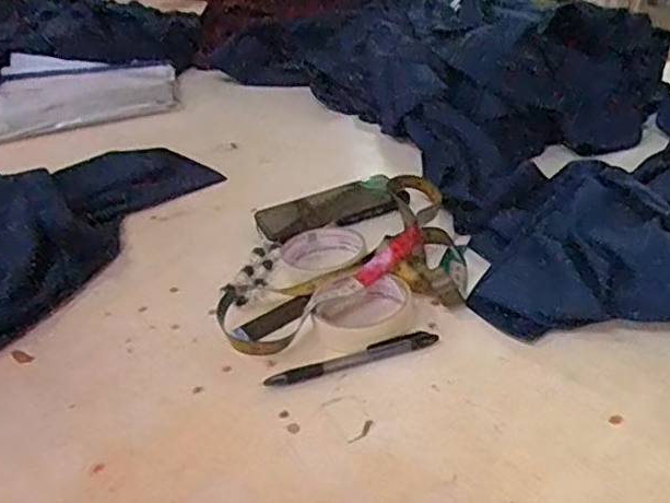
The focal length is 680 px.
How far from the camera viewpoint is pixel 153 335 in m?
0.600

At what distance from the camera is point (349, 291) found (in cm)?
57.1

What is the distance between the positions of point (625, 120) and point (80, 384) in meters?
0.711

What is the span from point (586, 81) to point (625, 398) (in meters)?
0.519

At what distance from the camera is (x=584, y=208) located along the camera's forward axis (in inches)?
22.78

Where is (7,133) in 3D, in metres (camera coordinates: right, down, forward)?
(-0.514, -0.185, 1.098)

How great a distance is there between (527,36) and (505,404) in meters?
0.525

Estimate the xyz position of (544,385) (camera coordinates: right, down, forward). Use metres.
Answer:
(0.152, 0.097, 0.482)

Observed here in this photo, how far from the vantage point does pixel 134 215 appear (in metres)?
0.814

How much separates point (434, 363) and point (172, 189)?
47.5cm

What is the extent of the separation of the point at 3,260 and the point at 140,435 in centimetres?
28.1

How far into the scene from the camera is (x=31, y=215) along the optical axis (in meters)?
0.721

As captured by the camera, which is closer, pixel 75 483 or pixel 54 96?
pixel 75 483

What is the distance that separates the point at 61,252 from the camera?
2.389ft

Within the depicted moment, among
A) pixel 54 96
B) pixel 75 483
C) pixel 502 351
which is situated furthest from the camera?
pixel 54 96

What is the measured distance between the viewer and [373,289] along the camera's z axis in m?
0.603

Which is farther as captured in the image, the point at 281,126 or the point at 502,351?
the point at 281,126

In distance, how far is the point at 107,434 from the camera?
503mm

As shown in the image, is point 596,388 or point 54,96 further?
point 54,96

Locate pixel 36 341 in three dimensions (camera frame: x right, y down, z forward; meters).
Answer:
(-0.263, 0.080, 0.615)

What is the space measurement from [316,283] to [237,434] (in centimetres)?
16.5

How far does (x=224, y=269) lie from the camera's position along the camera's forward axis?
0.670 metres

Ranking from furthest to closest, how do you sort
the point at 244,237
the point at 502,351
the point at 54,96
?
the point at 54,96 → the point at 244,237 → the point at 502,351
